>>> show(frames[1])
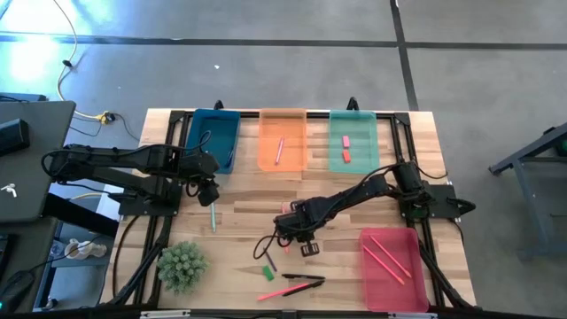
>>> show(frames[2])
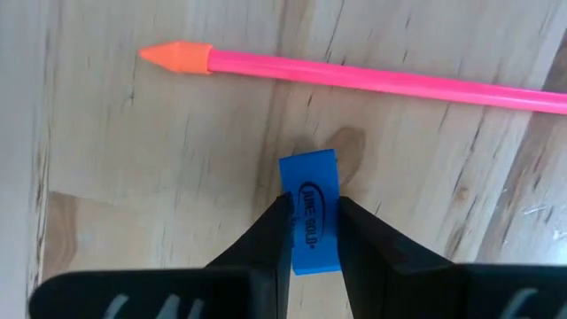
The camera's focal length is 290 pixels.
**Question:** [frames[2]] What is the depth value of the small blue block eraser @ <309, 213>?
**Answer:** Approximately 9.7 cm

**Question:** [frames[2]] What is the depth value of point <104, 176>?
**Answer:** Approximately 11.1 cm

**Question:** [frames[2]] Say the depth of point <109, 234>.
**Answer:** Approximately 11.6 cm

